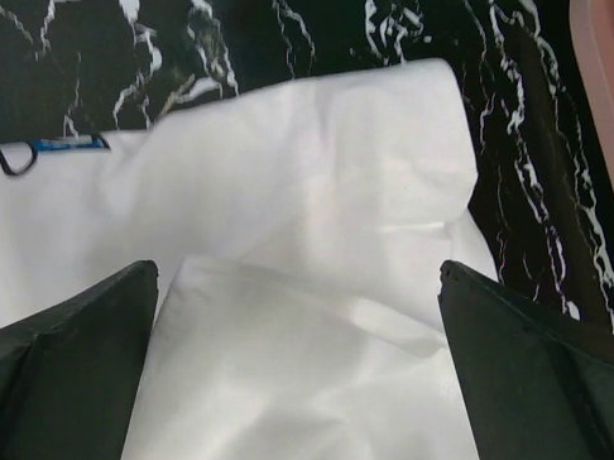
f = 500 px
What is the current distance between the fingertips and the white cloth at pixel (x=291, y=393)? 7.5 cm
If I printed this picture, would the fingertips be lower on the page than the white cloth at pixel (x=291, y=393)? no
